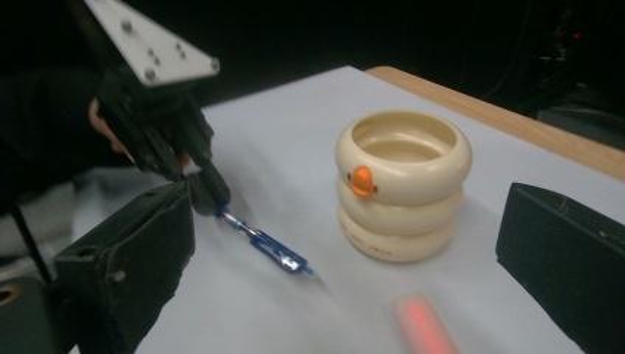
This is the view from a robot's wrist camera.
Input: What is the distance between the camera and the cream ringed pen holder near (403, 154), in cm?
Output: I'd say 29.6 centimetres.
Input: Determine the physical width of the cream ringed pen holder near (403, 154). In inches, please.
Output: I'd put it at 3.7 inches.
